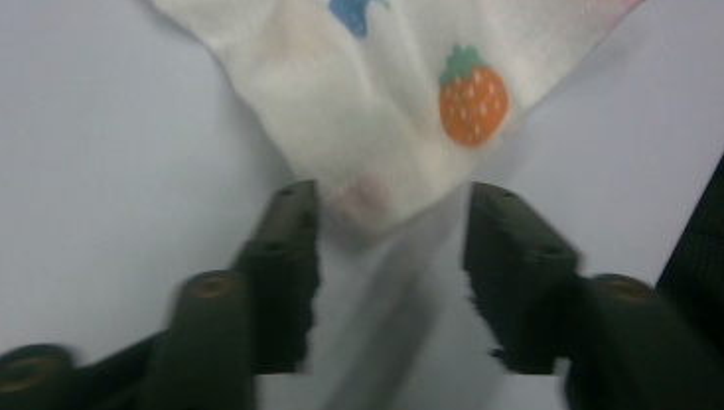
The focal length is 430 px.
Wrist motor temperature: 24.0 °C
<question>Distance of the point at (26,4) relative to the point at (399,95)?</question>
<answer>approximately 14.4cm</answer>
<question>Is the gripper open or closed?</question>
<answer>The gripper is open.</answer>
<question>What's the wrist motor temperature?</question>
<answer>The wrist motor temperature is 24.0 °C.</answer>
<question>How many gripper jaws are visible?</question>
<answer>Two gripper jaws are visible.</answer>
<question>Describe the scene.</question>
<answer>A pale cloth with colourful printed shapes lies on a plain, light-coloured surface, with one corner pointing towards the camera's gripper. The dark jaws of the gripper are at the bottom of the view, one on each side. A dark area is visible at the right edge.</answer>
